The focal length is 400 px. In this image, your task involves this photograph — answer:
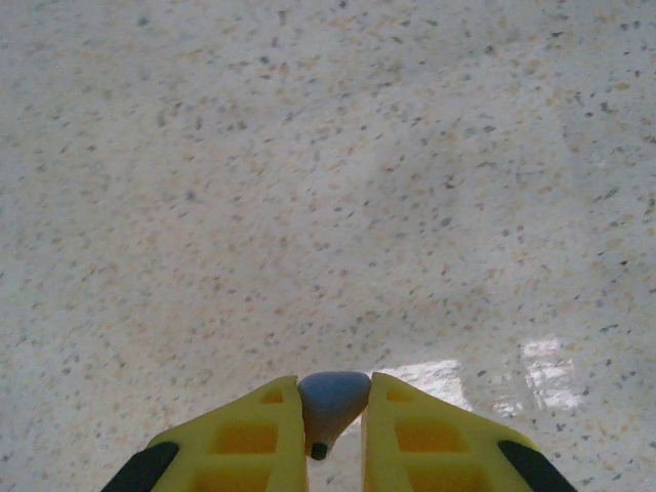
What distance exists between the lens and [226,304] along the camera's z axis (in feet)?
0.547

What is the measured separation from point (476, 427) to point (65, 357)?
195 mm

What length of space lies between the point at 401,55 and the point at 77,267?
0.530 ft

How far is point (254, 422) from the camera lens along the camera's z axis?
71 millimetres

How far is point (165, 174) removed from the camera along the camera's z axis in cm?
16.1

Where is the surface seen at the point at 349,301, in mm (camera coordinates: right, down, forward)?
(8, 20, 155)

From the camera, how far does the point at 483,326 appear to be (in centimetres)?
14.7

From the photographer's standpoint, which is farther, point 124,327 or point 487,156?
point 124,327

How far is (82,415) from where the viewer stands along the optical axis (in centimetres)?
19.4

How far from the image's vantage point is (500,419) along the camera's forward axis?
0.498 feet

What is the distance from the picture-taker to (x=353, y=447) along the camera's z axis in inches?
6.57

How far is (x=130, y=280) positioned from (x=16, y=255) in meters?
0.060

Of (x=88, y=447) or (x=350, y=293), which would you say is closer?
(x=350, y=293)

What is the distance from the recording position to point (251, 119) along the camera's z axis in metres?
0.150

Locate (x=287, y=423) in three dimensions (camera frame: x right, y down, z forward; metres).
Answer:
(-0.007, 0.030, 0.069)

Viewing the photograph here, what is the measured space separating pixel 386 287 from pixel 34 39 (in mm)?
174

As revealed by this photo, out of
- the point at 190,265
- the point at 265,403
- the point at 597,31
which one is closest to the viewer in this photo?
the point at 265,403
